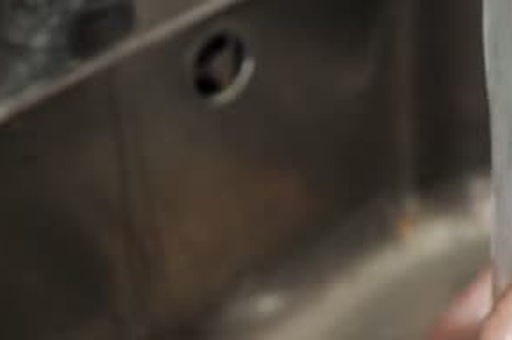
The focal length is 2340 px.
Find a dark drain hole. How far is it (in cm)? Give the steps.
Location: (222, 68)
Edges: (213, 103), (231, 32)
Size in pixels = sqrt((231 - 213)^2 + (103 - 32)^2) = 73 px
Physical size: about 3.0 cm
Depth = focal length * physical size / size in pixels = 2340 * 3.0 / 73 = 96.2 cm
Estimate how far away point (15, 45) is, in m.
0.89
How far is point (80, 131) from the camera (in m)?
0.91
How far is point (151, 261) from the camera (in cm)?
98.6
